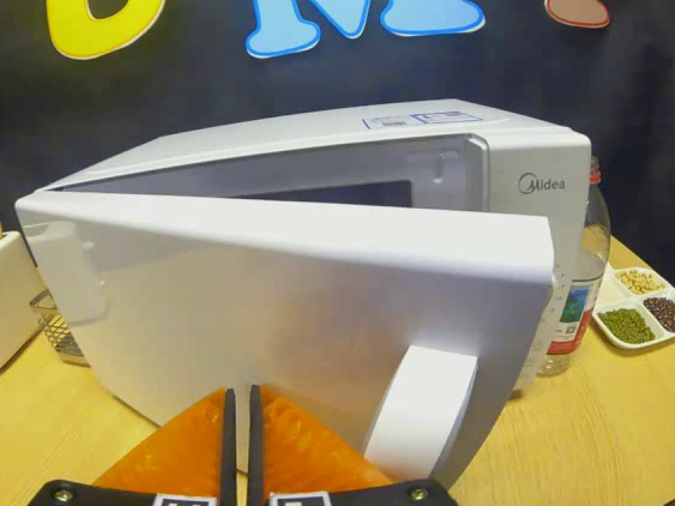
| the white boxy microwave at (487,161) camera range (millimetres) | 194 |
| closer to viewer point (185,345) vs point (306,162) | point (185,345) |
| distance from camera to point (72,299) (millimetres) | 228 |
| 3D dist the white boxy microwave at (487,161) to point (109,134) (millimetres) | 635 |
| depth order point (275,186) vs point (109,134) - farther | point (109,134) |
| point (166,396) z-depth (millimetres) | 225 |
